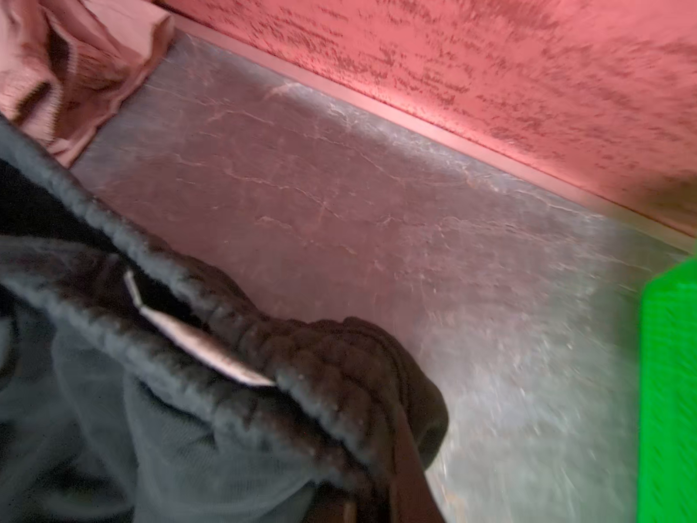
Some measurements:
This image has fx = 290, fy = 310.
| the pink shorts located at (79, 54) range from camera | 310 mm |
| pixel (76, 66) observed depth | 310 mm |
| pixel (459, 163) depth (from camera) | 322 mm |
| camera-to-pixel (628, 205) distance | 301 mm |
